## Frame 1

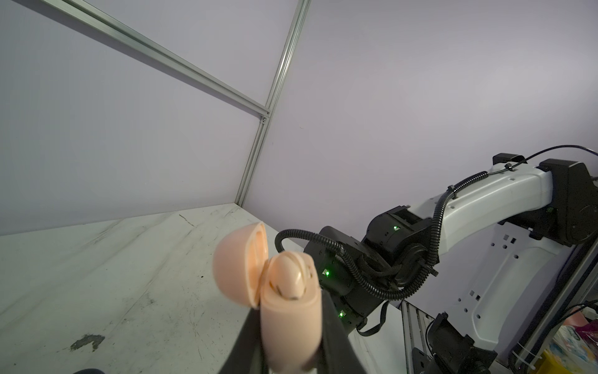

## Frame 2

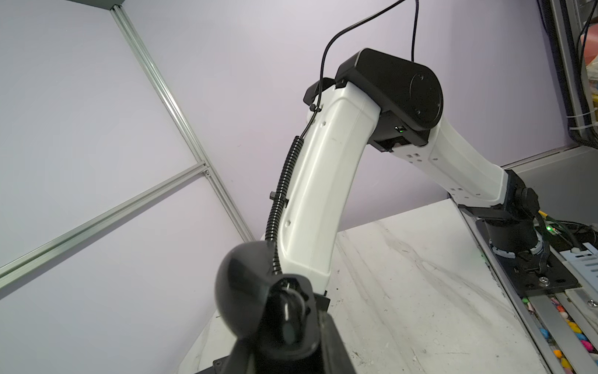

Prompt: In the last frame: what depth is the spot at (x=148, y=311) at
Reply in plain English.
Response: From the look of it, the spot at (x=148, y=311) is 24.4 in from the camera.

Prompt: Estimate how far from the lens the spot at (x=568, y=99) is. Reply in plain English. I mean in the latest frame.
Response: The photo places the spot at (x=568, y=99) at a depth of 23.5 in.

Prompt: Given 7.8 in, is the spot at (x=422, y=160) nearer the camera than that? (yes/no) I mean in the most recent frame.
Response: No.

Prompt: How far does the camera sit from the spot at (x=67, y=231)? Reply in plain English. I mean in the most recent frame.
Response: The spot at (x=67, y=231) has a depth from the camera of 20.4 in.

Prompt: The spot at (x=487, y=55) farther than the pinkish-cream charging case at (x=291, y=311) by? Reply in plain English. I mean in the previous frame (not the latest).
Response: The range offset of the spot at (x=487, y=55) beyond the pinkish-cream charging case at (x=291, y=311) is 21.0 in.

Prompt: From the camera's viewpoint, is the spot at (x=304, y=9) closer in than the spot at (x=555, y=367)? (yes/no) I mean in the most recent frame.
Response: No.

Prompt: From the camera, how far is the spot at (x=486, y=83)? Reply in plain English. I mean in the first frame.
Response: The range from the camera to the spot at (x=486, y=83) is 23.8 in.

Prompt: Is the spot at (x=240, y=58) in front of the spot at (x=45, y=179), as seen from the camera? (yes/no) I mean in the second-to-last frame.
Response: No.

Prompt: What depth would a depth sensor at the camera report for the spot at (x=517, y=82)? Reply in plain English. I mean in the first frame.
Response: Along the camera's viewing axis, the spot at (x=517, y=82) is 22.7 in out.

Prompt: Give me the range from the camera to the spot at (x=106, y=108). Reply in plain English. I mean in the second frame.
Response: The photo places the spot at (x=106, y=108) at a depth of 26.7 in.

